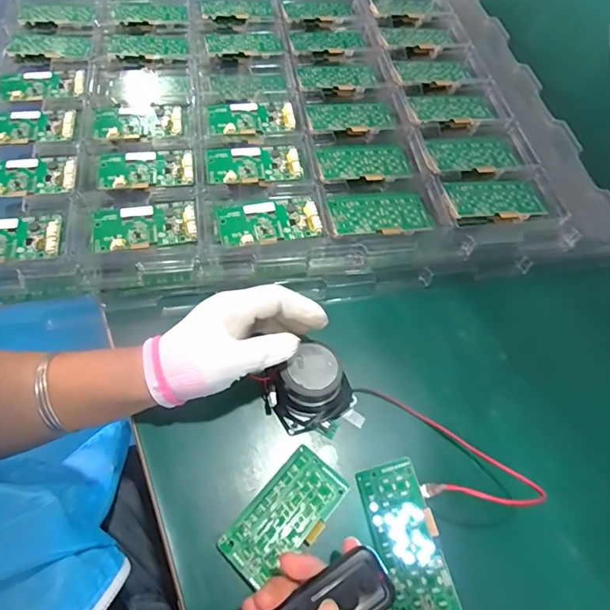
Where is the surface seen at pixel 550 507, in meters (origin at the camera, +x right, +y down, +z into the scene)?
(0.183, 0.151, 0.380)

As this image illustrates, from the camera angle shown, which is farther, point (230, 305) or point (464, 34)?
point (464, 34)

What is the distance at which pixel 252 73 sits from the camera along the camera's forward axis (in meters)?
0.543

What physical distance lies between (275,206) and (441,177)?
0.172m

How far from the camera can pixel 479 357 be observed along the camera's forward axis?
43.5cm

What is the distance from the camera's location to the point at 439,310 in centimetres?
45.0

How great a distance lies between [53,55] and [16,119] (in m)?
0.109

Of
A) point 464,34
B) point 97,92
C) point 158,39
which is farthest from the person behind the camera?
point 464,34

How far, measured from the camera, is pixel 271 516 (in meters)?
0.344

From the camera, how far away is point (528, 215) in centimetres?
46.9

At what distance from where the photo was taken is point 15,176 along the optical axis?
42.1 cm

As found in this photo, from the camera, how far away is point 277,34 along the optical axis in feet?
1.864

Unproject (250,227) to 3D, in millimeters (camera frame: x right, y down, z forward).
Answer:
(-53, -74, 430)

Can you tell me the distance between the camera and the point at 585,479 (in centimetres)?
39.4

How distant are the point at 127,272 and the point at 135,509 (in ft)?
0.793

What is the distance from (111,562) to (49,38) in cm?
56.6

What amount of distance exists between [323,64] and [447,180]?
0.757ft

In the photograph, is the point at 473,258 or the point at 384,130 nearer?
the point at 473,258

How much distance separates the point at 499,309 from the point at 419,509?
0.209 metres

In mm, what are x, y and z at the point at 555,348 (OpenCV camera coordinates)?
(226, 38, 449)

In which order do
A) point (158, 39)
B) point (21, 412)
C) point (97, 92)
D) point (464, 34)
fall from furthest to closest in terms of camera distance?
point (464, 34), point (158, 39), point (97, 92), point (21, 412)

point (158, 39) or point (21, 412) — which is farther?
point (158, 39)

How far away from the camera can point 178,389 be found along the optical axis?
0.327 metres
